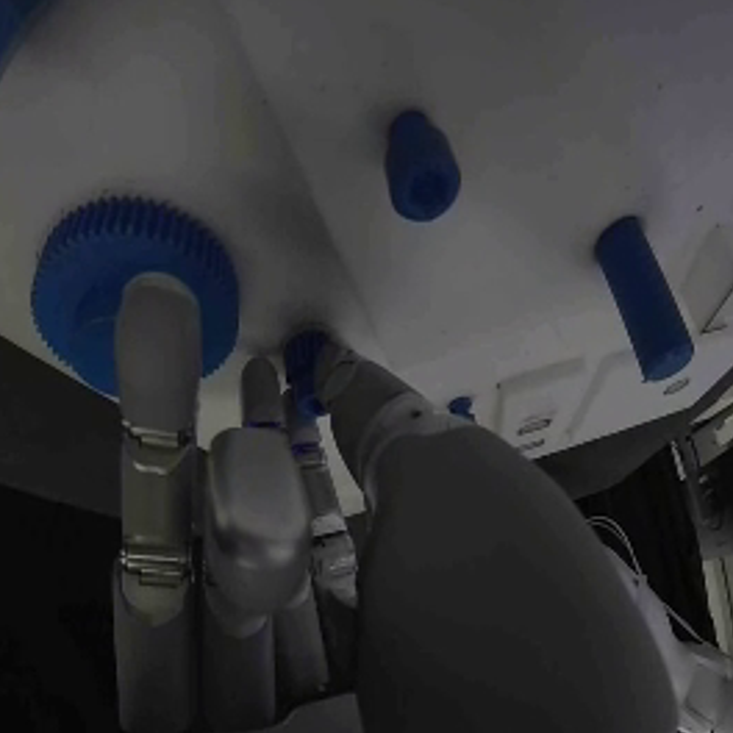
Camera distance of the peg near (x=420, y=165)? 6.3 centimeters
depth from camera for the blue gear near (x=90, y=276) 8.0 centimeters
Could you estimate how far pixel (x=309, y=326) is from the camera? 13.7 centimeters
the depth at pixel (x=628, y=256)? 9.0 centimeters
